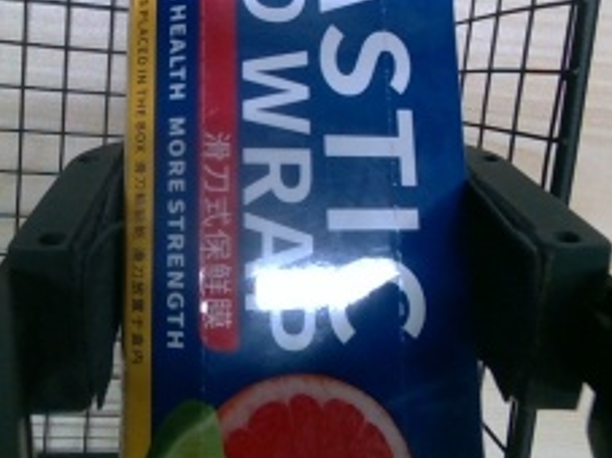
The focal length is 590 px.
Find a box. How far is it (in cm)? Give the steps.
Location: (300, 356)
Edge pixels: (128, 148), (462, 148)
Apparent size = 462 - 128 = 334 px
Actual size: about 4.7 cm
Depth = focal length * actual size / apparent size = 590 * 4.7 / 334 = 8.3 cm
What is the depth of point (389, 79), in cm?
8.3
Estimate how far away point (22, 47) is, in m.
0.175
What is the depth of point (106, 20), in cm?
17.7
